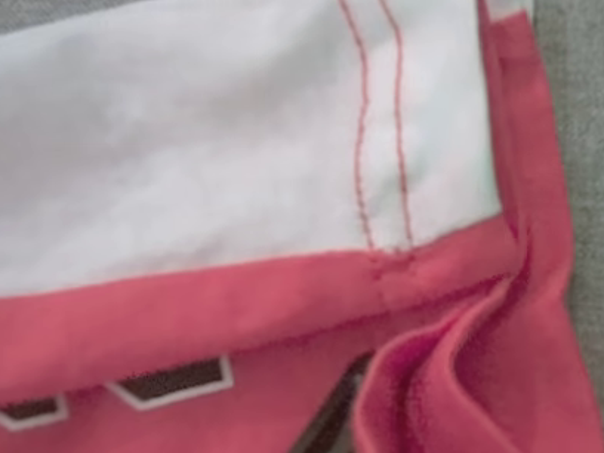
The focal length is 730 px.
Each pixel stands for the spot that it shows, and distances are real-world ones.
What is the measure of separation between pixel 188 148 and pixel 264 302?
2.5 centimetres

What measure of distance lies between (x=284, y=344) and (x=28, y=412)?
3.4cm

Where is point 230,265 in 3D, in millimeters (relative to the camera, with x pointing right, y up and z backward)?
(-9, -5, -103)

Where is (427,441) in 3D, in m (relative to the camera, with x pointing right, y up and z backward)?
(0.015, -0.027, -0.090)

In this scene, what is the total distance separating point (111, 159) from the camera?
0.114m

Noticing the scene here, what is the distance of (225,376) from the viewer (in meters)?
0.108

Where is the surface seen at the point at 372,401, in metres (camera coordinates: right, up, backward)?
(0.008, -0.021, -0.089)

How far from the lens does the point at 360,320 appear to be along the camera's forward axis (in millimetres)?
102

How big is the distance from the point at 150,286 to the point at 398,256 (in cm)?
3.3

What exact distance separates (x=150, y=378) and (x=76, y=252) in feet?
0.064

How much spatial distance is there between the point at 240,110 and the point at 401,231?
0.029 metres

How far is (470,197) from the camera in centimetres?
9.3

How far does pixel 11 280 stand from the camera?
113 millimetres

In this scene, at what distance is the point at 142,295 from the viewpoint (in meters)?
0.106

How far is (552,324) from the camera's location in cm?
9.7

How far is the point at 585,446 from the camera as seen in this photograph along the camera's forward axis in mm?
88

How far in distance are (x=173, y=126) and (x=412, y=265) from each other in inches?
1.55

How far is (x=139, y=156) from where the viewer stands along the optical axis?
0.369ft
